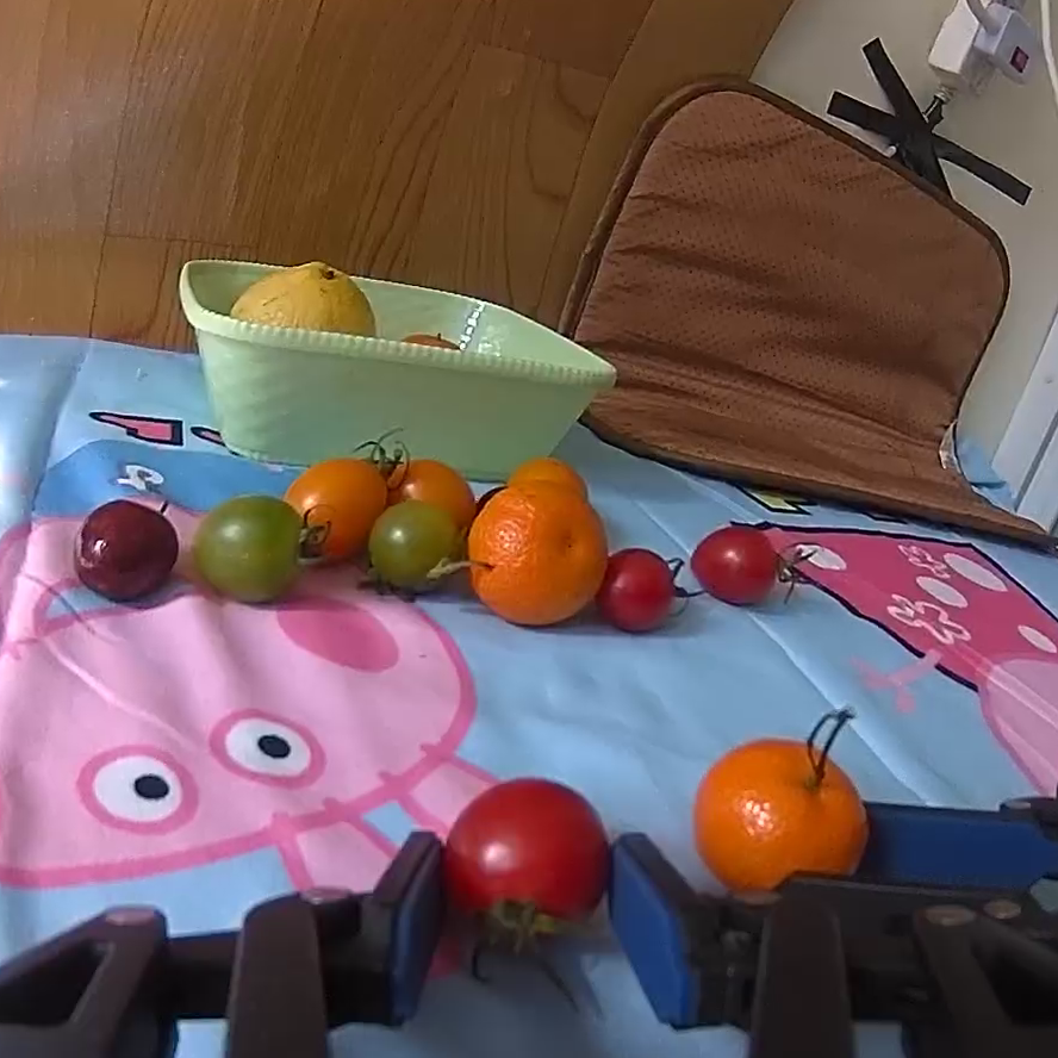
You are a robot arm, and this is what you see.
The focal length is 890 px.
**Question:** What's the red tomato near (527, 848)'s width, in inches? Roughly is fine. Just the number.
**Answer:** 1

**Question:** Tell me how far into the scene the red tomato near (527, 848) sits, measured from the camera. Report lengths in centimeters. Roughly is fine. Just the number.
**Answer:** 14

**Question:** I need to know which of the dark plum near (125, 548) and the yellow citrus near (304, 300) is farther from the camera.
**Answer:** yellow citrus

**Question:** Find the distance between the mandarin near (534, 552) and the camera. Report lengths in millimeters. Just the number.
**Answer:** 244

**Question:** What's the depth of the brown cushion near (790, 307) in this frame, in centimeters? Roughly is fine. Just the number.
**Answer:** 57

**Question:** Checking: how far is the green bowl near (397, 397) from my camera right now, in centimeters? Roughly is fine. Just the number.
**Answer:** 31

